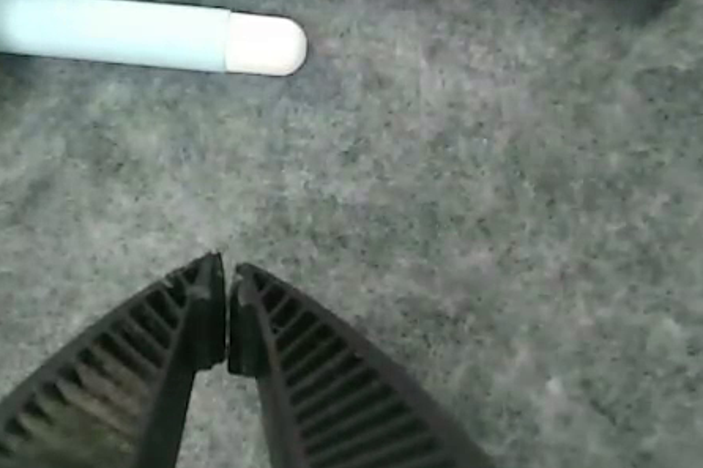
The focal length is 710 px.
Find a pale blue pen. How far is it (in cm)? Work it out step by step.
Pixel: (59, 26)
Edges: (128, 63), (134, 1)
Size in pixels = sqrt((134 - 128)**2 + (63 - 1)**2) = 62 px
True size ~ 1.2 cm
Distance = focal length * true size / size in pixels = 710 * 1.2 / 62 = 13.7 cm
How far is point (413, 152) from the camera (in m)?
0.141
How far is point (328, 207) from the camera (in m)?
0.140
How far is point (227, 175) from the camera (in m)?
0.142
